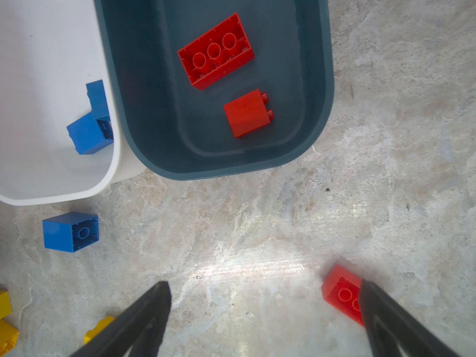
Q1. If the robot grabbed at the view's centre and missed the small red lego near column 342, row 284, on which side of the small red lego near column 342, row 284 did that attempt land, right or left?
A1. left

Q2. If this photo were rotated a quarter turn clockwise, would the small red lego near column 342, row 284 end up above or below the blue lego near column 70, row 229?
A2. below

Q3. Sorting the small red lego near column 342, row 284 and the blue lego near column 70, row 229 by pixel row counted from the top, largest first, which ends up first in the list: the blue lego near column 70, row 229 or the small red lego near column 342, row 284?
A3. the small red lego

